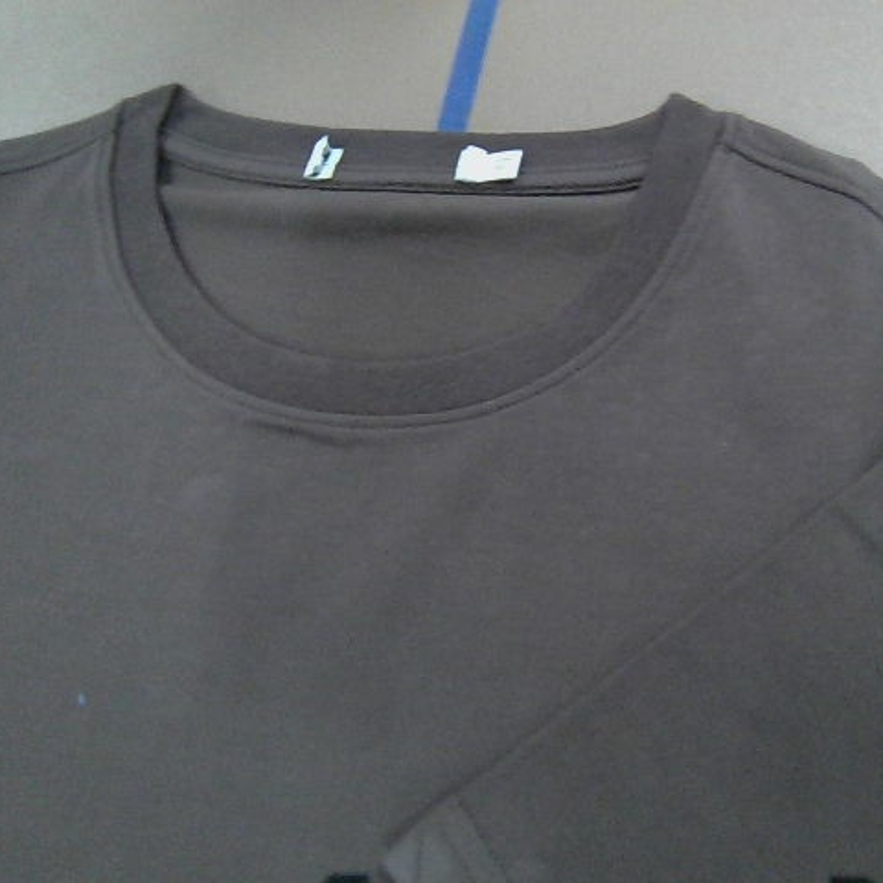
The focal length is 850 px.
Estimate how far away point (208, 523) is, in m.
0.233
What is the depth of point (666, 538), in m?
0.214
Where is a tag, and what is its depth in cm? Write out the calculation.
Pixel: (477, 166)
Edge pixels: (458, 163), (519, 163)
Size in the image = 519 - 458 = 61 px
True size: about 1.9 cm
Depth = focal length * true size / size in the image = 850 * 1.9 / 61 = 26.5 cm
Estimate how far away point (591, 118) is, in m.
0.263
